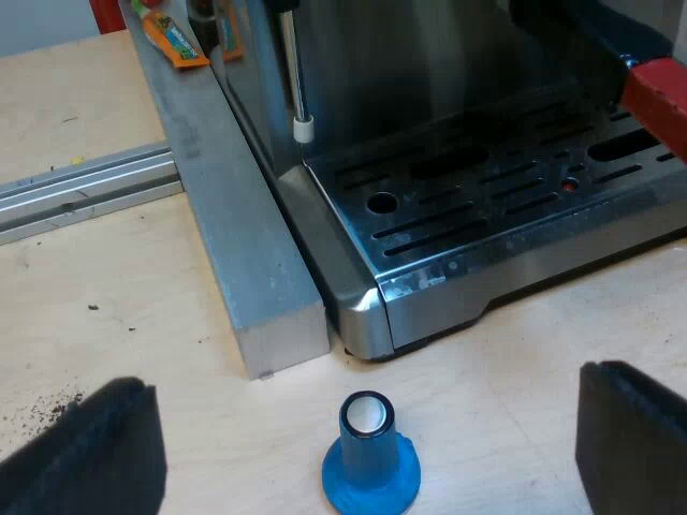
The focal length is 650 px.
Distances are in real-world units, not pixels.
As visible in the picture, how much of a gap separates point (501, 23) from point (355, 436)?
28.3cm

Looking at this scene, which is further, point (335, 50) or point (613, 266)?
point (613, 266)

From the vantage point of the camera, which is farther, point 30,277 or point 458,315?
point 30,277

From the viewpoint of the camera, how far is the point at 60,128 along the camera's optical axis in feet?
1.855

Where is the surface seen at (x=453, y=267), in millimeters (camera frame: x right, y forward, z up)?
(57, 364, 3)

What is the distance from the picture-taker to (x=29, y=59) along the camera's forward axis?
0.647 meters

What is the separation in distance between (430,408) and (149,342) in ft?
0.583

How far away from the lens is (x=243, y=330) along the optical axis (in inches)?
13.74

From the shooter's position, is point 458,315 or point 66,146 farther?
point 66,146

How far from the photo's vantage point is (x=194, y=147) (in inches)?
17.87

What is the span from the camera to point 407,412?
36.3cm

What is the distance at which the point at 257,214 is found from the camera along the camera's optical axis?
40.6 cm

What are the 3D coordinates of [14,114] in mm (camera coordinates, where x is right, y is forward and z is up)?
(-300, 583, 142)

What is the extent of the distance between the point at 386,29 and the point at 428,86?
5.5cm

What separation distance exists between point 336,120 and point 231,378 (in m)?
0.174

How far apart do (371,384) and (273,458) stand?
6.9 cm

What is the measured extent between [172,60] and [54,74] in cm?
18.0

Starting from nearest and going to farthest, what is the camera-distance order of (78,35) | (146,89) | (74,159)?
(74,159) < (146,89) < (78,35)

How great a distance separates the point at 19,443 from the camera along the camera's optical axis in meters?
0.364

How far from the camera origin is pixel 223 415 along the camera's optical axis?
1.210ft

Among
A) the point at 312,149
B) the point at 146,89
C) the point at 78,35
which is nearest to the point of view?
the point at 312,149

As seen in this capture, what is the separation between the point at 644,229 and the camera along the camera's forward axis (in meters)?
0.401

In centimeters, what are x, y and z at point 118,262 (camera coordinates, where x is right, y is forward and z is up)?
(-16.2, 45.4, 0.8)
